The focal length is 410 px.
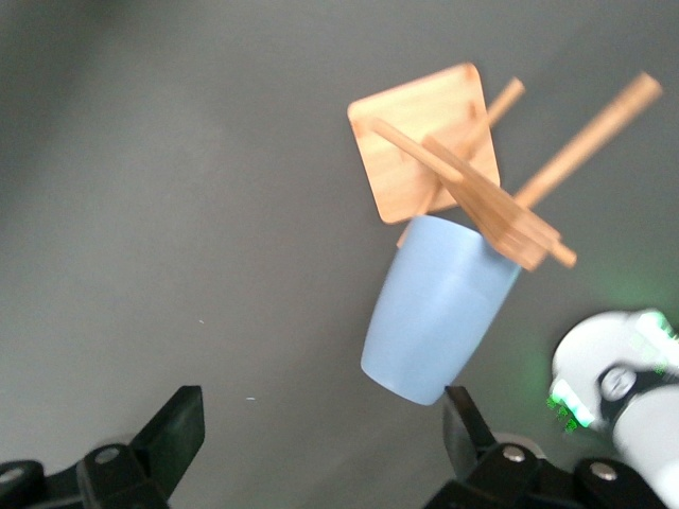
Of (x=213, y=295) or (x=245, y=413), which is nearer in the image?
(x=213, y=295)

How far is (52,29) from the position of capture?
1.606ft

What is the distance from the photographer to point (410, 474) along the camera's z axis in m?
0.739

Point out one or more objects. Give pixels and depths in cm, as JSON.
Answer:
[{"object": "cup", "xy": [439, 313], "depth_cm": 24.4}]

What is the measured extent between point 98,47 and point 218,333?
1.368ft

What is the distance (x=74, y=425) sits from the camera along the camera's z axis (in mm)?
728

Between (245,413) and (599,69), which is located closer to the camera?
(599,69)

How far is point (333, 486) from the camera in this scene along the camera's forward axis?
2.492 ft

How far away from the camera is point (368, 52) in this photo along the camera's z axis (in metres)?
0.485

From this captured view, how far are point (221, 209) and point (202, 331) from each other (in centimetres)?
20.5

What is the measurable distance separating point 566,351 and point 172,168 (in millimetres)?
614

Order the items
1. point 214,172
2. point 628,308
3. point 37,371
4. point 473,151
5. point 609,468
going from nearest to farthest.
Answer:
point 609,468 → point 473,151 → point 214,172 → point 628,308 → point 37,371

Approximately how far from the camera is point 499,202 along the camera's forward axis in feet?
0.807

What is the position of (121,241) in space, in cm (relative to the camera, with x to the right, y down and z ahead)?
(-31.9, -2.1, 59.0)

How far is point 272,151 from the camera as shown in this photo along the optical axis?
533 mm

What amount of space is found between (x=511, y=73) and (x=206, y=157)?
0.396 m

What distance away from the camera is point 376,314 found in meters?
0.275

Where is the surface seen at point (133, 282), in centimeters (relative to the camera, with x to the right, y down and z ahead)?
(-31.5, 4.0, 61.4)
